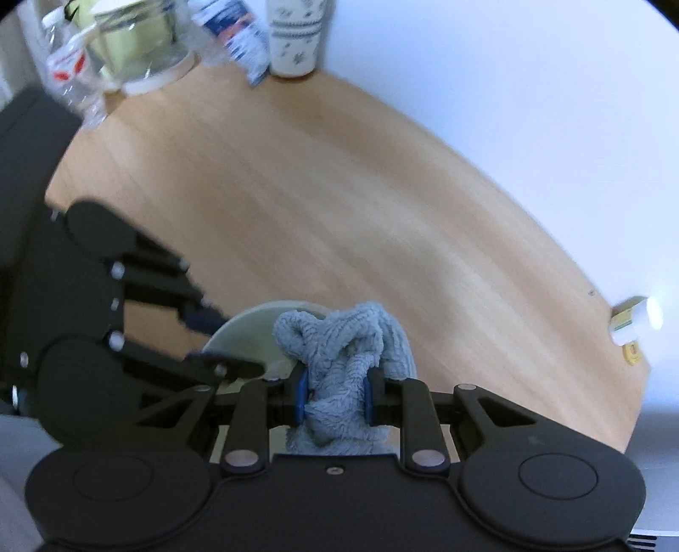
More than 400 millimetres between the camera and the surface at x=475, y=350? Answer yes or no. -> no
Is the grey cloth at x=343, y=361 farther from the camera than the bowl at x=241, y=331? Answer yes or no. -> no
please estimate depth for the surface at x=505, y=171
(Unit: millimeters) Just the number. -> 338
